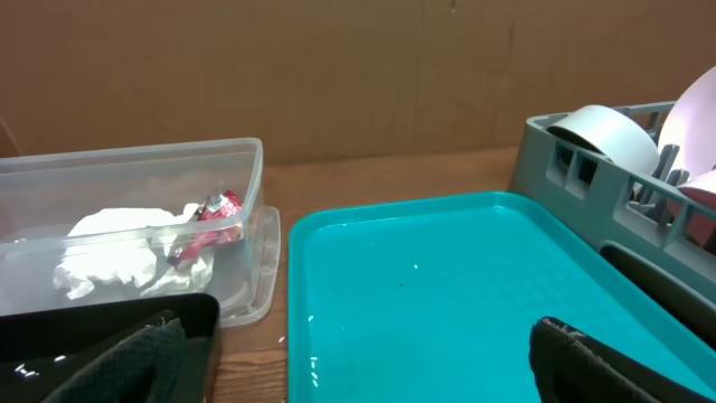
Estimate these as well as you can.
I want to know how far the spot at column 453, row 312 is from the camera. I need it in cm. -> 31.8 centimetres
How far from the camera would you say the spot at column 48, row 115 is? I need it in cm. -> 54.5 centimetres
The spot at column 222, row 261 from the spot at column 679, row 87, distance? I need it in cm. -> 80.3 centimetres
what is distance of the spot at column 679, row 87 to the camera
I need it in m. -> 0.639 metres
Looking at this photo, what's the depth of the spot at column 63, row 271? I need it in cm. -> 26.4 centimetres
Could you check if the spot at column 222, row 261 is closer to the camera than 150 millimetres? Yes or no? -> No
